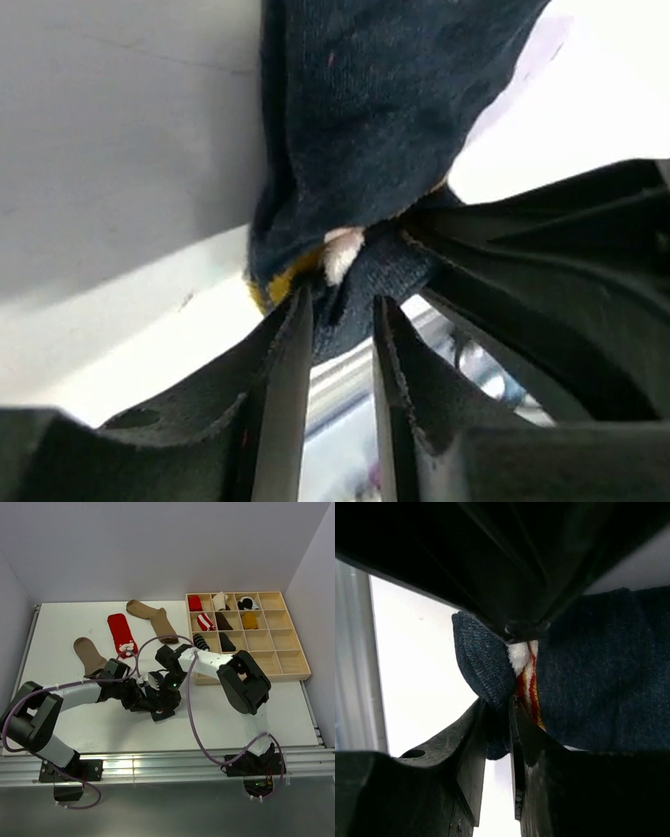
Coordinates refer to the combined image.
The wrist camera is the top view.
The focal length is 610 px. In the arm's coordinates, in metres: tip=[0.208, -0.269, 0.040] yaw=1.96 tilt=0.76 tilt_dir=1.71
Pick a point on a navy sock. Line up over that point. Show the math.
Navy sock: at (398, 40)
Going straight down, the gripper lands at: (278, 238)
Error right in the image ≈ 0.038 m
Error up in the image ≈ 0.044 m
Image right, in the arm's axes = (cos(yaw), sin(yaw)) = (cos(1.96), sin(1.96)) = (-0.379, 0.925)
Image up, in the arm's axes = (-sin(yaw), cos(yaw)) = (-0.925, -0.379)
Move = error right × image right + error up × image up = 0.038 × (-0.379, 0.925) + 0.044 × (-0.925, -0.379) = (-0.055, 0.018) m
Target = tip + move = (0.208, -0.269) + (-0.055, 0.018) = (0.153, -0.251) m
Length of the move = √((-0.055)² + 0.018²) = 0.058 m
Lined up already (within 0.02 m)? 0.058 ≥ 0.02, so no
